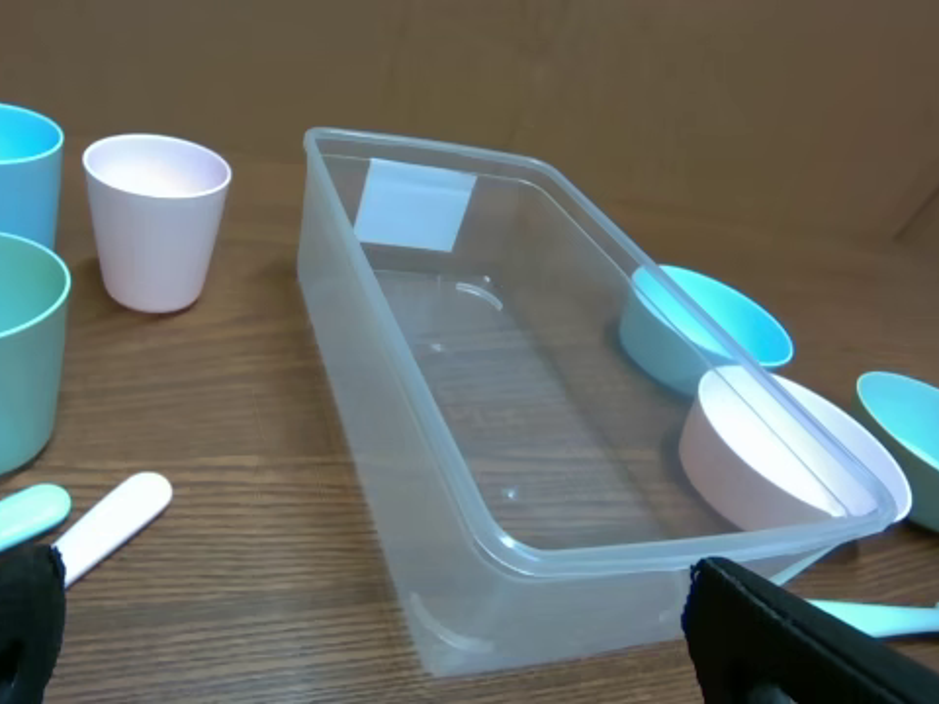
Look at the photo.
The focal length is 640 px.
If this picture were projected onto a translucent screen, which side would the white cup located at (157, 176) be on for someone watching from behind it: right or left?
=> right
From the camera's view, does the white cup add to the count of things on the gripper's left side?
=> yes
